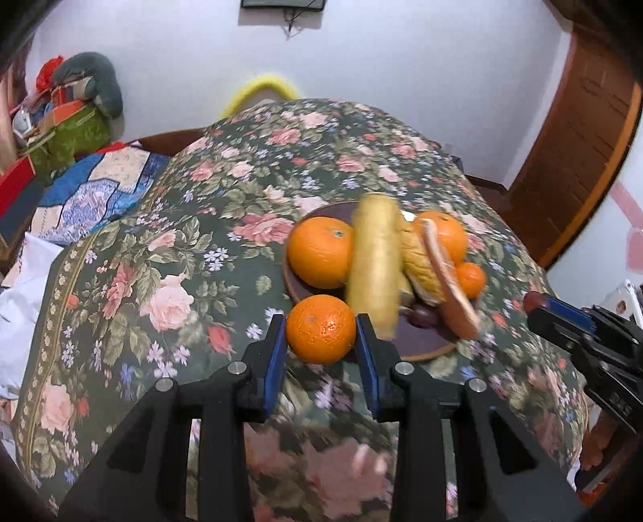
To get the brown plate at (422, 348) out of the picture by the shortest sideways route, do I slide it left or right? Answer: Right
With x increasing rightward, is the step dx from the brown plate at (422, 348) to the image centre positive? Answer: No
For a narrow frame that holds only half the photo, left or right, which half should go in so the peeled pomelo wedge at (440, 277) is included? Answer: Right
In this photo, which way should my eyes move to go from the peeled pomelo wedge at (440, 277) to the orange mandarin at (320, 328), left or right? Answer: Left
